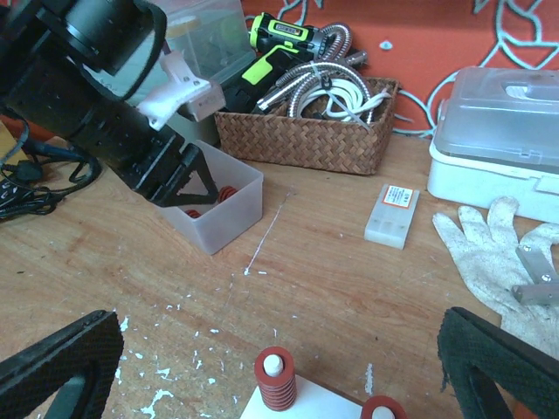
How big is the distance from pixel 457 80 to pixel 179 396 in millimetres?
483

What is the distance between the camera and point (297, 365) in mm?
313

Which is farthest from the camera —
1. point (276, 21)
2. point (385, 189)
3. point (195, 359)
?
point (276, 21)

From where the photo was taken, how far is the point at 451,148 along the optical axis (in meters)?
0.40

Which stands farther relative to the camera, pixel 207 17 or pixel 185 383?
pixel 207 17

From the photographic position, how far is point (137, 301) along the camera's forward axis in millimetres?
382

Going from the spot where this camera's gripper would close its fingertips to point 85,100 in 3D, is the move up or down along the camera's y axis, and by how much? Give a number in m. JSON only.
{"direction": "up", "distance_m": 0.115}

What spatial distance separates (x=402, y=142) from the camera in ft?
1.88

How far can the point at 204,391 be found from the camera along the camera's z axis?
30.3 cm

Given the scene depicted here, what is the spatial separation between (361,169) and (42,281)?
0.44 m

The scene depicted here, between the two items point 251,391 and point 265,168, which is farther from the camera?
point 265,168

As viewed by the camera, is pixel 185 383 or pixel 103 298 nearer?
pixel 185 383

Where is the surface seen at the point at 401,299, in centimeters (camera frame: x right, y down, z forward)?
(13.1, 9.6, 35.4)

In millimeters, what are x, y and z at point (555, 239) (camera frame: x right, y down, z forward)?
(318, 36, 382)

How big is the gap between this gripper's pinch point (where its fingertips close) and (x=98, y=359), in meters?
0.05

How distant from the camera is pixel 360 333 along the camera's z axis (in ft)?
1.09

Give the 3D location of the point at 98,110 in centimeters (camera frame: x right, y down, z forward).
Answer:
(-14.1, -7.7, 26.6)

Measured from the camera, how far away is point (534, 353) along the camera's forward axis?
6.5 centimetres

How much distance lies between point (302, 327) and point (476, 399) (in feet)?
0.90

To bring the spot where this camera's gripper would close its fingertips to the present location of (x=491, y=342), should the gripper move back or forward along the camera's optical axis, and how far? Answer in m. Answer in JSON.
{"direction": "back", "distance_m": 0.024}

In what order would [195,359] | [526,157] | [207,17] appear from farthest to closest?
[207,17]
[526,157]
[195,359]

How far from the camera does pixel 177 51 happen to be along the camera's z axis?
1.040 feet

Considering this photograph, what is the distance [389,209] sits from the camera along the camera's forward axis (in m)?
0.43

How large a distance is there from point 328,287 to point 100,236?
0.32 metres

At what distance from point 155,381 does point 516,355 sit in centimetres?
32.4

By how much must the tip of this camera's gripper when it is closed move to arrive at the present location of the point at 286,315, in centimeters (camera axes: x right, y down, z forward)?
(0.9, 7.9, 25.7)

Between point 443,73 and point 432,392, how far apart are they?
465 mm
